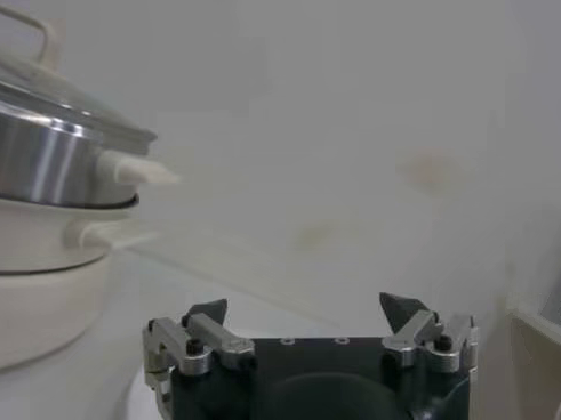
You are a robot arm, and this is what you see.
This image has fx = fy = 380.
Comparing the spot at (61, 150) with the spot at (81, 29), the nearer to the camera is the spot at (61, 150).
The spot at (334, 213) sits 670 mm from the camera.
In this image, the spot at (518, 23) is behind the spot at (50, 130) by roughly 371 mm.
